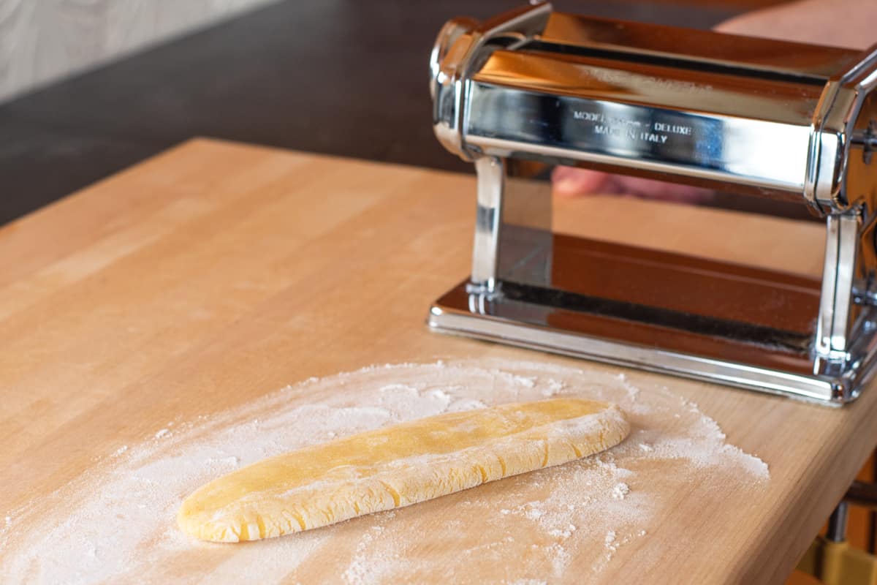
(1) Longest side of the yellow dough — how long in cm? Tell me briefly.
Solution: Roughly 18.5 centimeters at its longest.
